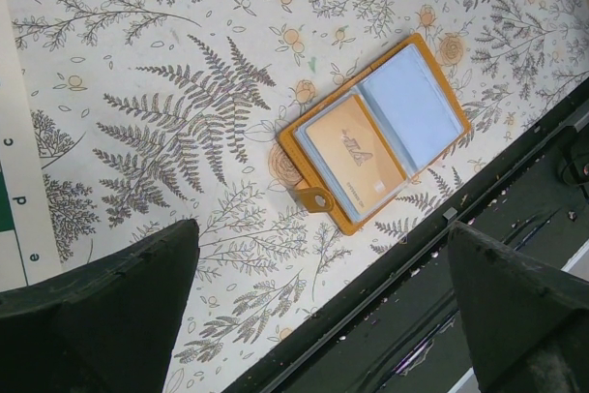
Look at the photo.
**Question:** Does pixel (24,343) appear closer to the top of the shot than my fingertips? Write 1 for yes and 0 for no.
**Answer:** 0.

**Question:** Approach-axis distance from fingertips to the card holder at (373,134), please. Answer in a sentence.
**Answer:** Depth-wise, along the approach, the card holder at (373,134) lies in front of the fingers by 0.166 meters.

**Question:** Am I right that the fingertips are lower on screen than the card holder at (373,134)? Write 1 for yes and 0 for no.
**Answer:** 1.

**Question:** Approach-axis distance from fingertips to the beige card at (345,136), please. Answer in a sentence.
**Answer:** Depth-wise, along the approach, the beige card at (345,136) lies in front of the fingers by 0.158 meters.

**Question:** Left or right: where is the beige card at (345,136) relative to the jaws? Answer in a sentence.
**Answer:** Compared with the jaws, the beige card at (345,136) is off to the right.

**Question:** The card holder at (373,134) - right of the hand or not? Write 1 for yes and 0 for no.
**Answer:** 1

